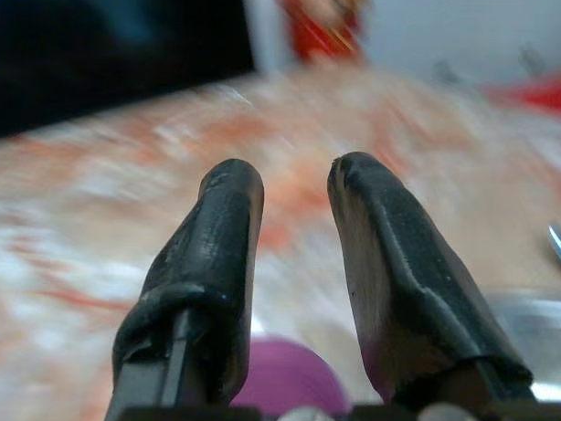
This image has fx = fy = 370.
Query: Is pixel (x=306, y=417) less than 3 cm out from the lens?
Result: no
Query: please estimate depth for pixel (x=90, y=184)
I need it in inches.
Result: It's roughly 18.4 in from the lens.
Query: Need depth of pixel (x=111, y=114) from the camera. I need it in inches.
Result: The depth is 30.6 in.
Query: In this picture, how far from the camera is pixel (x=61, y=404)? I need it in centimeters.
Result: Roughly 23.4 cm.
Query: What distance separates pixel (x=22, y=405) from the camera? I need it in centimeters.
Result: I'd estimate 23.6 cm.
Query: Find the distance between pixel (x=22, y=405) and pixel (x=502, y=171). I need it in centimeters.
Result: roughly 46.5 cm
